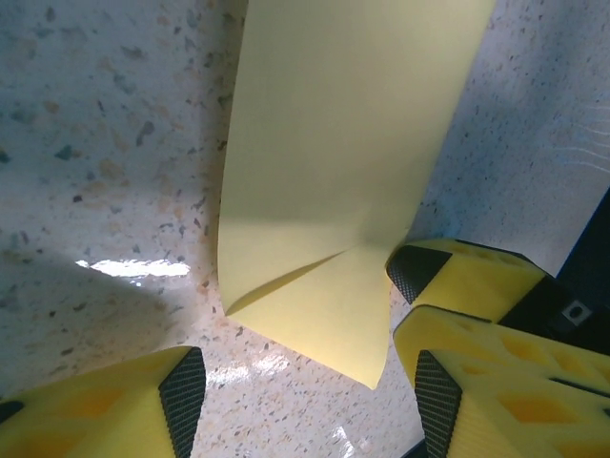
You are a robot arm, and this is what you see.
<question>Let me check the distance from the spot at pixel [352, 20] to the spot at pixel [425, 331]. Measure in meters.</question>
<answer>0.08 meters.</answer>
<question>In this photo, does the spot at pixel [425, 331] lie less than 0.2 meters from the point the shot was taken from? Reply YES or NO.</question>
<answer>YES.</answer>
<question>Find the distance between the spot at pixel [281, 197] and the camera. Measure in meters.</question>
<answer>0.10 meters.</answer>
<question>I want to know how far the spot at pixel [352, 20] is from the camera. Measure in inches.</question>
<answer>4 inches.</answer>
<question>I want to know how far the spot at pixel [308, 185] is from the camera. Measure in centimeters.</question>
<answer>11 centimeters.</answer>
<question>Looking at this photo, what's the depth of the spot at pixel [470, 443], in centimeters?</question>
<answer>6 centimeters.</answer>
